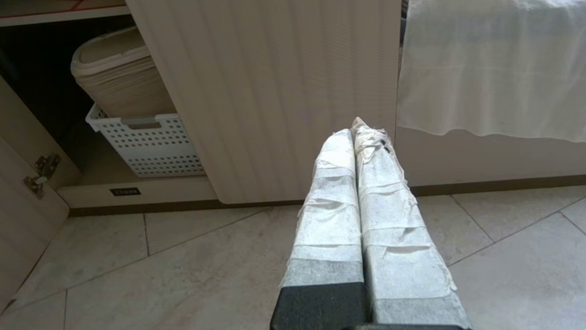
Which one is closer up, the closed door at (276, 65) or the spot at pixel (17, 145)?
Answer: The closed door at (276, 65)
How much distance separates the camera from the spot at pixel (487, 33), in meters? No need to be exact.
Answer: 0.56 m
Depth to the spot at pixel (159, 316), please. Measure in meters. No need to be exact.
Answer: 0.79 m
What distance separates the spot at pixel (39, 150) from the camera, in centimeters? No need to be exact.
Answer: 89 cm
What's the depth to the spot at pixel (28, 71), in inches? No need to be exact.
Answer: 40 in
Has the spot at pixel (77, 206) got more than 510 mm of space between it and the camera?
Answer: Yes
